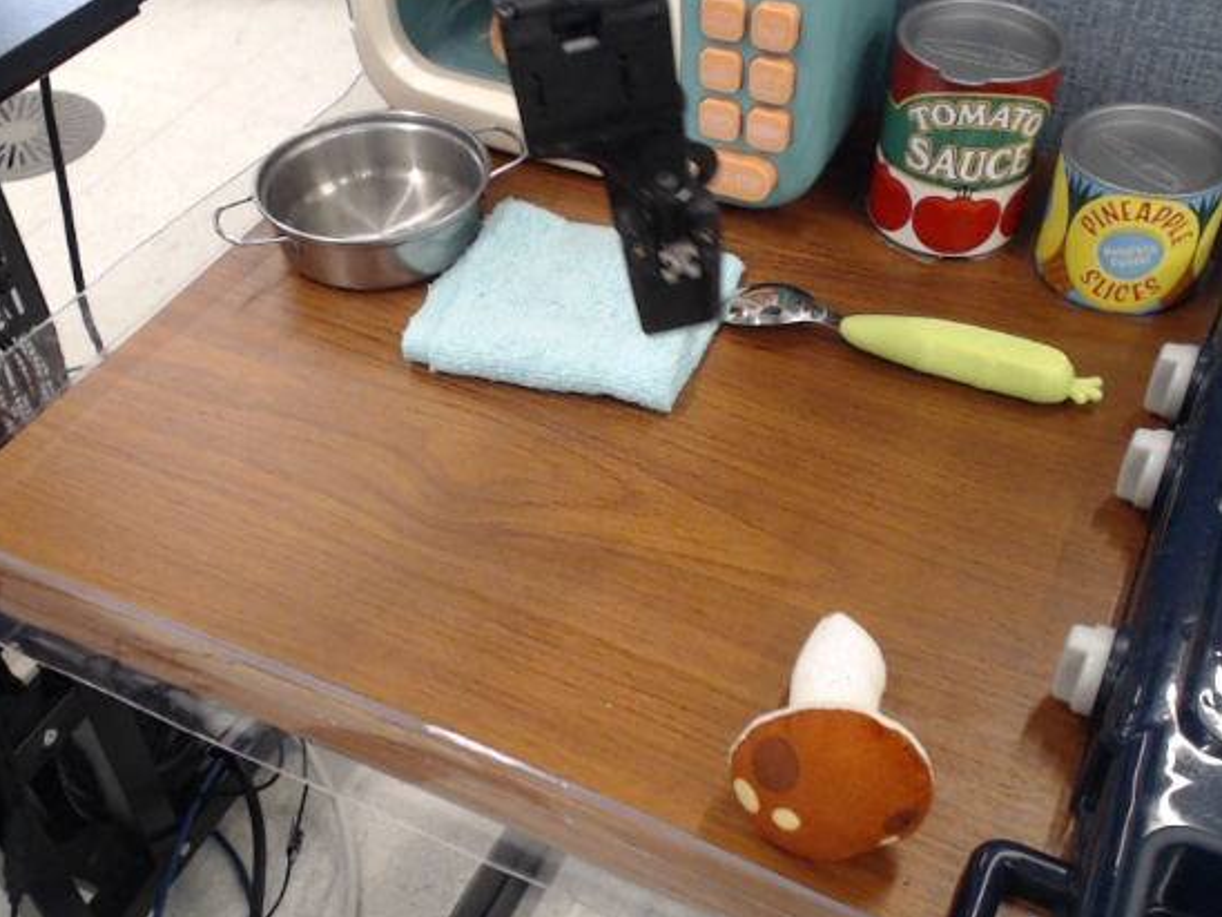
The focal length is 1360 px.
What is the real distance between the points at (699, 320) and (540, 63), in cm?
9.5
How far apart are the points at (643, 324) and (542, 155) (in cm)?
6.0
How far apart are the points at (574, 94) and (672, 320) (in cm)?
7.8
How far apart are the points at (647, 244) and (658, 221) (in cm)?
0.8
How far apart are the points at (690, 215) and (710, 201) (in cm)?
0.8
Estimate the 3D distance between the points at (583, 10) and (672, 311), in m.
0.10
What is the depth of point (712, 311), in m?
0.42
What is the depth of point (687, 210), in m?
0.39
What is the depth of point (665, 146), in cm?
38.7
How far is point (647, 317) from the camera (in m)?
0.42
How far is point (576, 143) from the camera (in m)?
0.39
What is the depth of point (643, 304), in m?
0.41
